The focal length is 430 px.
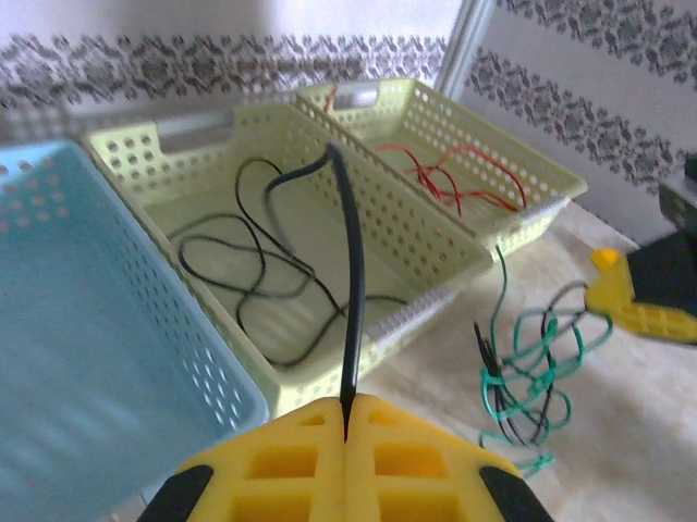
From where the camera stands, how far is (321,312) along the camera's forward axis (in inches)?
14.41

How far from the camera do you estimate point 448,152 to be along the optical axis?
1.934 feet

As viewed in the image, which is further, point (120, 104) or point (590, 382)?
point (120, 104)

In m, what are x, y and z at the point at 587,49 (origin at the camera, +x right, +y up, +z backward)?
(0.353, 0.309, -0.607)

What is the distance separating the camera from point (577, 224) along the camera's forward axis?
568 mm

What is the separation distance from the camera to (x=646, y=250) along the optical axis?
266mm

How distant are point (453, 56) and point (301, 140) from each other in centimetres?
44.6

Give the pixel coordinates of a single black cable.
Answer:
[355,283]

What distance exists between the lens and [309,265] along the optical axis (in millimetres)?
404

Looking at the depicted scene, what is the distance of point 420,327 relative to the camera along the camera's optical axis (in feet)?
1.15

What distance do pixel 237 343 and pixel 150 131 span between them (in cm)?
24.8

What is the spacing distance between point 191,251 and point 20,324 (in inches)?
5.42

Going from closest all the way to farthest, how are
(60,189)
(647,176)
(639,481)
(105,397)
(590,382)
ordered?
1. (105,397)
2. (639,481)
3. (60,189)
4. (590,382)
5. (647,176)

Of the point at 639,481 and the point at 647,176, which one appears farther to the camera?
the point at 647,176

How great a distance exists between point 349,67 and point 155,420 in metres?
0.57

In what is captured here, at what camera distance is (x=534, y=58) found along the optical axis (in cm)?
67.0

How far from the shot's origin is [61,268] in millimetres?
343

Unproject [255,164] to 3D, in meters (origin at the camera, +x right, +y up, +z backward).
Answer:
(-0.097, 0.113, -0.484)
